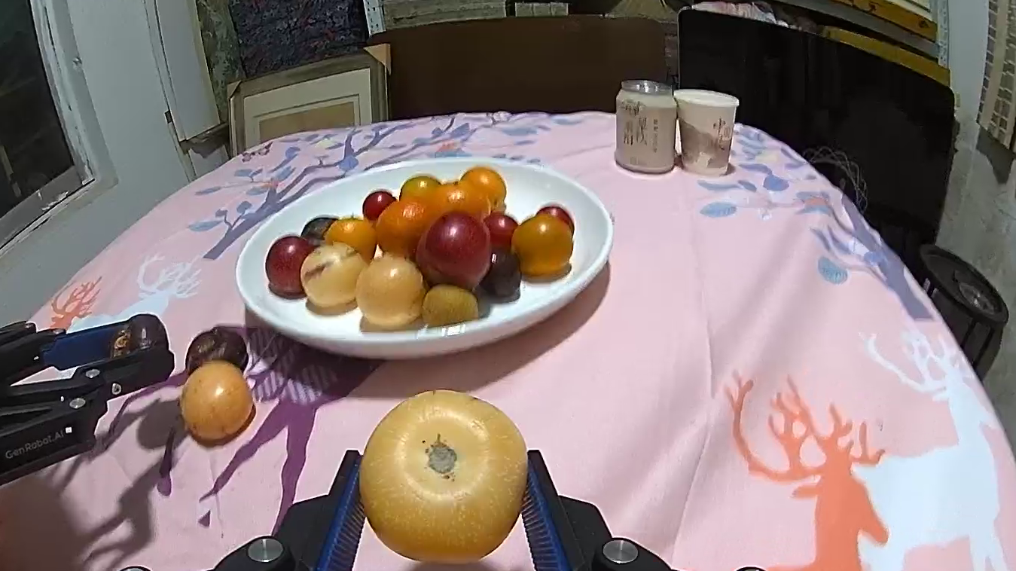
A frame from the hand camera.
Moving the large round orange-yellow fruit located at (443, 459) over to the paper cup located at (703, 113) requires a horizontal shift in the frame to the right.
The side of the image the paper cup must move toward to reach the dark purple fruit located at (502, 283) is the left.
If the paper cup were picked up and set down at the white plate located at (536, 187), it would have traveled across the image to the left.
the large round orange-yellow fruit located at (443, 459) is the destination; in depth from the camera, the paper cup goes closer
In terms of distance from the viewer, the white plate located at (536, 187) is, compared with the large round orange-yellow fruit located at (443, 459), farther.
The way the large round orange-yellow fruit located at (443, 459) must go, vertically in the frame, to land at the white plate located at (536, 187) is up.
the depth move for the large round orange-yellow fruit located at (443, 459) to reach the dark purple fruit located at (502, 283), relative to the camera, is farther
